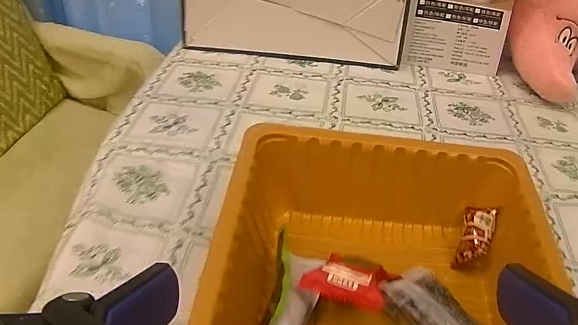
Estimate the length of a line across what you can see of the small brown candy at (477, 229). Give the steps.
Actual size ≈ 4.5 cm
Opposite edges: (469, 267), (482, 207)
Size in the image = √((482 - 469)² + (267 - 207)²) = 61 px
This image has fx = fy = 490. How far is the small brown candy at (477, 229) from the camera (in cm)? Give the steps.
Distance from the camera = focal length · actual size / size in the image = 490 · 4.5 / 61 = 36.1 cm
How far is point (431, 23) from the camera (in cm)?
57.9
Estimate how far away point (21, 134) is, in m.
0.93
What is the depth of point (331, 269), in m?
0.29
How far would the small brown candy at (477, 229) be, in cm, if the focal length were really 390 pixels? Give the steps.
Distance from the camera = focal length · actual size / size in the image = 390 · 4.5 / 61 = 28.8 cm
